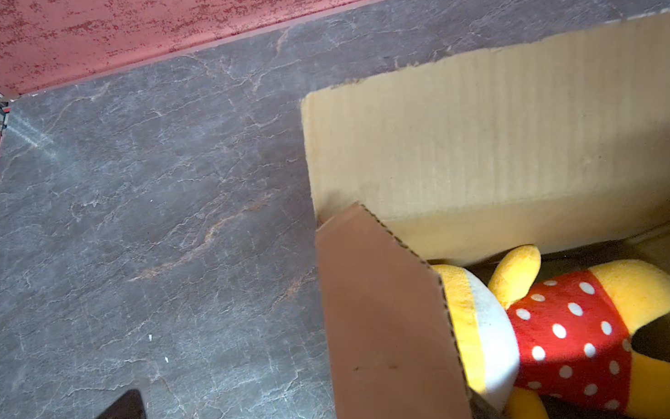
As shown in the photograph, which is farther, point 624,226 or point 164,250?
point 164,250

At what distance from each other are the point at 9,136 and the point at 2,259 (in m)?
0.18

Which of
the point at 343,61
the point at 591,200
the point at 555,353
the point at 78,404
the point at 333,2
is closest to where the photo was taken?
the point at 591,200

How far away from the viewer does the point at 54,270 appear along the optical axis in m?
0.32

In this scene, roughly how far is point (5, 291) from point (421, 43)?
0.58 meters

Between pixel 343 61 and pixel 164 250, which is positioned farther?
pixel 343 61

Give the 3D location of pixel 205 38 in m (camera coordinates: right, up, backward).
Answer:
(-0.197, 0.239, -0.456)

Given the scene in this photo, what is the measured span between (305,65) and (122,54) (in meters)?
0.29

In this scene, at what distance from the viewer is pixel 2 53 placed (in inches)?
15.67

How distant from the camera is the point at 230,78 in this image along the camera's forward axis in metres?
0.42

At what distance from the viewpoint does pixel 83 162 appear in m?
0.38

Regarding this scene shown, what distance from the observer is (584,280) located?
0.776 feet

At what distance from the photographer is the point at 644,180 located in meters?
0.17

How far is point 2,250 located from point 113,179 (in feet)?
0.52

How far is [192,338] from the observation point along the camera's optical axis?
11.44 inches

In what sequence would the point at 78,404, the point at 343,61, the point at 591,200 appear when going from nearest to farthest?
the point at 591,200 < the point at 78,404 < the point at 343,61

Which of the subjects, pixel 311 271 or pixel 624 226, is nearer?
pixel 624 226

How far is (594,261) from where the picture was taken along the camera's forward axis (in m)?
0.27

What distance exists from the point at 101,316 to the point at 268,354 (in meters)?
0.19

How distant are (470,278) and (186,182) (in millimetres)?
315

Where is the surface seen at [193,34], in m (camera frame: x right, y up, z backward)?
(-0.215, 0.245, -0.455)

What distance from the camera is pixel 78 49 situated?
425 millimetres

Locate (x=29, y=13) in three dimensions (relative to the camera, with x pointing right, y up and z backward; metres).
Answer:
(-0.400, 0.239, -0.370)
